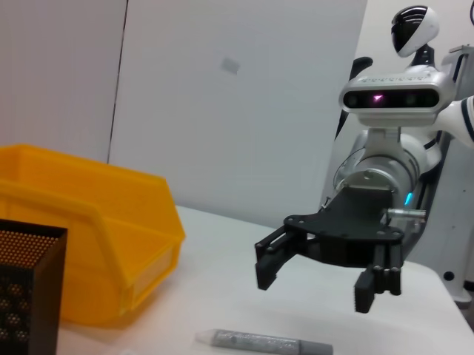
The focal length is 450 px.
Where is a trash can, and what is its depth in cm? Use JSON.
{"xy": [89, 237], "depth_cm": 38.0}
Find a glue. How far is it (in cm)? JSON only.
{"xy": [263, 341], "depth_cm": 42.2}
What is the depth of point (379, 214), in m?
0.373
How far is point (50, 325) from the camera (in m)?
0.334
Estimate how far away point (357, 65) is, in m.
2.014
